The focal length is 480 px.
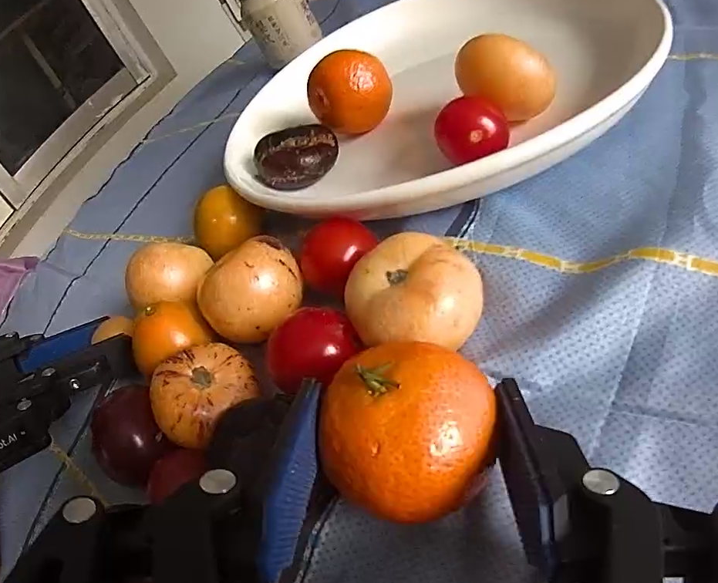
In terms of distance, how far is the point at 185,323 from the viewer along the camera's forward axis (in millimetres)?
182

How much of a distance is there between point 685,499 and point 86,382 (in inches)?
9.02

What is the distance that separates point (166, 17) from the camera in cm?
118.7

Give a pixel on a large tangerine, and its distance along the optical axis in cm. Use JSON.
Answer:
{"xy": [406, 429], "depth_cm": 9.9}

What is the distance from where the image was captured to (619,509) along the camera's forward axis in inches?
2.47

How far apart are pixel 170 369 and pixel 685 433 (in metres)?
0.163

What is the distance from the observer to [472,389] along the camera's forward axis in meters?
0.105

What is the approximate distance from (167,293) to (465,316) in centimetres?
13.4

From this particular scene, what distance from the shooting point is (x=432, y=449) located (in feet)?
0.317

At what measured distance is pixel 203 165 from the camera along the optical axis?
0.370 metres

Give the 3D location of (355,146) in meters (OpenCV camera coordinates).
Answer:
(-0.003, -0.078, 0.249)

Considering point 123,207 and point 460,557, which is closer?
point 460,557

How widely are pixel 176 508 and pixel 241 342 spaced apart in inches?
4.55

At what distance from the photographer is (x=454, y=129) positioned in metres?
0.176

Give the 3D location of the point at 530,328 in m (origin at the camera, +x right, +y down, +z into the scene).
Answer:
(0.054, 0.012, 0.141)

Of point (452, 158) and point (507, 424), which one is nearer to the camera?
point (507, 424)

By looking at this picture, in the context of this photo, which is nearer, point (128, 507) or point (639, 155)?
point (128, 507)

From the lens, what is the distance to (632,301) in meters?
0.128
